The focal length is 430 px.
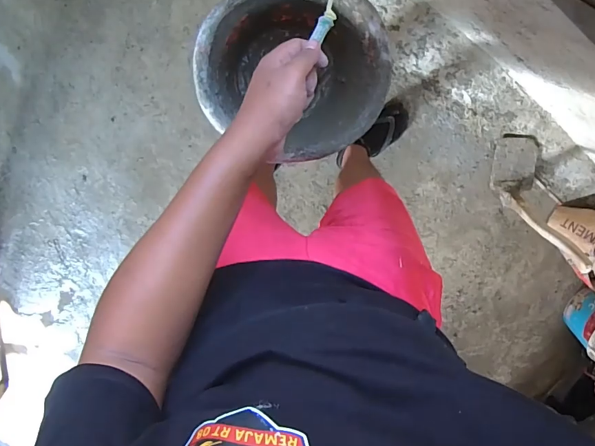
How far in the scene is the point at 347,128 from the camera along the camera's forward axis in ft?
2.06

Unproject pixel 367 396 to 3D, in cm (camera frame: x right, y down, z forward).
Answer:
(4.0, 11.2, 25.7)

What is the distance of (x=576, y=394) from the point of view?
168.9 centimetres

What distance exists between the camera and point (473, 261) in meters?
1.48

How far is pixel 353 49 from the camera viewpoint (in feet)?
2.17

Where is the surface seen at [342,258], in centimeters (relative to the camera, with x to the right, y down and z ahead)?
(5.8, 4.6, 55.0)

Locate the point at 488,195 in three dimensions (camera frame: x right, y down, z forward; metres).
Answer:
(0.658, -0.094, 1.364)

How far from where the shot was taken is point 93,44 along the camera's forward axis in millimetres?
1066

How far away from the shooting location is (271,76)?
0.38 metres

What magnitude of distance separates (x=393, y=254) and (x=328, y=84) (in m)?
0.36

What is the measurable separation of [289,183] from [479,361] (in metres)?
1.15

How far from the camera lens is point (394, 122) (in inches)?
47.82

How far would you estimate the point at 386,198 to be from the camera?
796 millimetres

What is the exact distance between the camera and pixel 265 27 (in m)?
0.68
